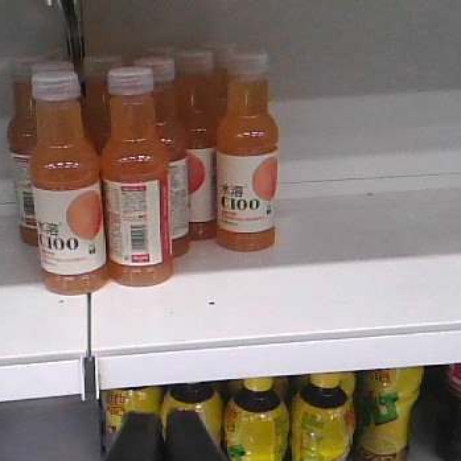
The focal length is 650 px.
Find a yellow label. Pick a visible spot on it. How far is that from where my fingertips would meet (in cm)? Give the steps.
Where the fingertips would meet: pixel (163, 459), depth ≈ 12.0 cm
Yellow label: pixel (320, 432), depth ≈ 66.4 cm
Ahead = object depth − fingertip depth = 66.4 − 12.0 = 54.4 cm
Right of the fingertips ≈ 16.0 cm
Down from the fingertips ≈ 10.8 cm
Straight-line distance = √(ahead² + right² + down²) = √(54.4² + 16.0² + 10.8²) = 57.7 cm
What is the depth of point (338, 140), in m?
0.826
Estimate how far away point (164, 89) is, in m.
0.611
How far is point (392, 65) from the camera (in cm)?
79.0
